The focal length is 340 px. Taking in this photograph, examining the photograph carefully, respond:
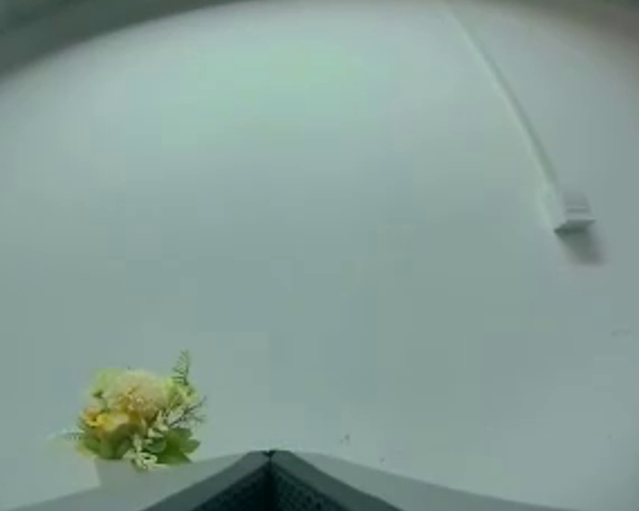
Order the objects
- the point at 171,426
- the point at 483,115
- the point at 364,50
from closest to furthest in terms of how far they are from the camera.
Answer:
the point at 171,426
the point at 483,115
the point at 364,50

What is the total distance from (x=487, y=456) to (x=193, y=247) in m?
0.626

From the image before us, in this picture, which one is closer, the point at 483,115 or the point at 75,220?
the point at 75,220

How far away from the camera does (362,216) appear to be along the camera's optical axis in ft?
2.060

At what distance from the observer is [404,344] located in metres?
0.541

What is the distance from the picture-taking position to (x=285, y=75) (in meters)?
0.776

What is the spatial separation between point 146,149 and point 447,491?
34.98 inches

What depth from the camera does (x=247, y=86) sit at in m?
0.761

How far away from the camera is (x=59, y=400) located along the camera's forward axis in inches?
18.86

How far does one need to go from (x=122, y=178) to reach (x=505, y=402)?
34.12 inches

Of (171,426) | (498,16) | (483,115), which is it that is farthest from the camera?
(498,16)

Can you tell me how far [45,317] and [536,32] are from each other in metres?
1.520

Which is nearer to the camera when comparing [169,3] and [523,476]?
[523,476]

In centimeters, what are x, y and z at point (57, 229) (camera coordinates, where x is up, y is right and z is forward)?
(7.0, -57.5, 61.5)

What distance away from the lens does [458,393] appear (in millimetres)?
512

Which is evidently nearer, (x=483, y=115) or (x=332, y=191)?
(x=332, y=191)

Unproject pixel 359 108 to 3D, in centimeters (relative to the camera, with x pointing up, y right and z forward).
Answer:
(32.4, 9.4, 73.1)

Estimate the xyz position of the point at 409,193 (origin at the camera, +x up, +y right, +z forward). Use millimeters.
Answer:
(119, 172, 648)

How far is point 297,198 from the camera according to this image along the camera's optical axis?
2.106 feet

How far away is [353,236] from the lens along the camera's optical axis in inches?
24.11

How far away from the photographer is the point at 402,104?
738 mm

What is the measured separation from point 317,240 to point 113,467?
46.8cm

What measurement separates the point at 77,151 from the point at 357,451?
2.958 feet
